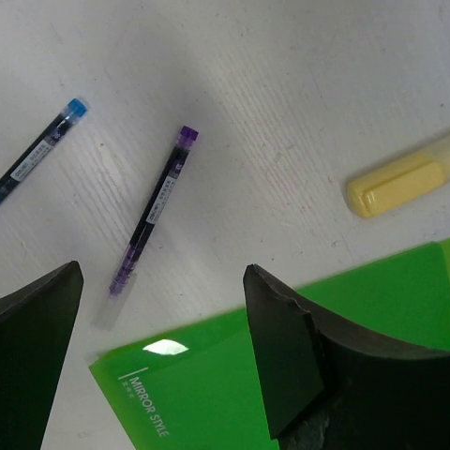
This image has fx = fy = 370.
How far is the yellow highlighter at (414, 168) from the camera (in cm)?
19.8
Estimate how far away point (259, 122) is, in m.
0.202
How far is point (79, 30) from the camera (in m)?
0.192
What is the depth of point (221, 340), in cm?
24.4
